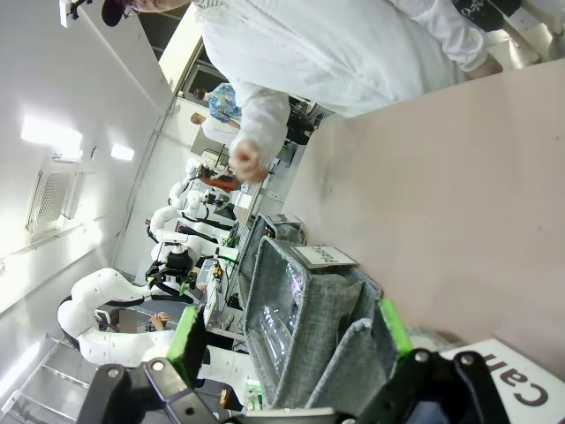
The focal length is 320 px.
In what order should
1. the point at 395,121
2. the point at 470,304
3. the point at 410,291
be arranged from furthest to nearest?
1. the point at 395,121
2. the point at 410,291
3. the point at 470,304

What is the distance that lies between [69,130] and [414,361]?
327.3 centimetres

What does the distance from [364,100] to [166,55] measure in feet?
18.20

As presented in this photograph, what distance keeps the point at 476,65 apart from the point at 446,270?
442 millimetres

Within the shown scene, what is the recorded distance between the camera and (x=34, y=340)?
2.76m

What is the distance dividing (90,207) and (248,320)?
3.87 m

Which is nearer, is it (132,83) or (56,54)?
(56,54)

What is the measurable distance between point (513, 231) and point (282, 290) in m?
0.52

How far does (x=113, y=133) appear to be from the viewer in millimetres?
3583

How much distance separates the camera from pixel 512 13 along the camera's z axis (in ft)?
3.15

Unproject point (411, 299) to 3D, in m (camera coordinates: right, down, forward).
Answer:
(0.153, 0.096, 0.348)

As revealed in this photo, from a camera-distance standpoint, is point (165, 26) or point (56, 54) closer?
point (56, 54)

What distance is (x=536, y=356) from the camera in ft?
0.56

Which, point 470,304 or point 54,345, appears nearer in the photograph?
point 470,304

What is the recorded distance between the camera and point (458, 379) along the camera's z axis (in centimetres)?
8.4

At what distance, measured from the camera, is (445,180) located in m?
0.36

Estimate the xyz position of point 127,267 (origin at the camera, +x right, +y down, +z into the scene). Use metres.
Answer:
(-2.772, 0.863, 5.178)

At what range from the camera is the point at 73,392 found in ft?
9.09

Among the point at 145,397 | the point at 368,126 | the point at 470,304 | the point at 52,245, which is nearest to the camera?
the point at 145,397

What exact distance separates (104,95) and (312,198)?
320.1cm

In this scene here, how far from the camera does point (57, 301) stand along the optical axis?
329.4 cm

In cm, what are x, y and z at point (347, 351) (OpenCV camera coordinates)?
(6.5, 13.3, 29.7)

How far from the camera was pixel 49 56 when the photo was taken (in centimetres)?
172.3
